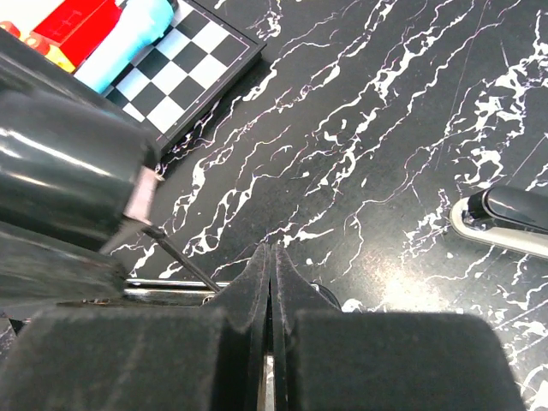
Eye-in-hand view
**I need the actual distance from the surface at (406, 24) to the surface at (273, 264), not the on-screen one. Measure in centimeters.**
37.2

**I need the actual distance from the surface at (357, 357) to the surface at (412, 99), not the on-screen one. Measure in centimeters.**
36.7

**I need the actual distance from the surface at (315, 139) to the surface at (171, 106), not the on-screen one. Measure in centimeters.**
17.3

**please estimate depth for the surface at (412, 99)
Measure in centimeters.**
34.7

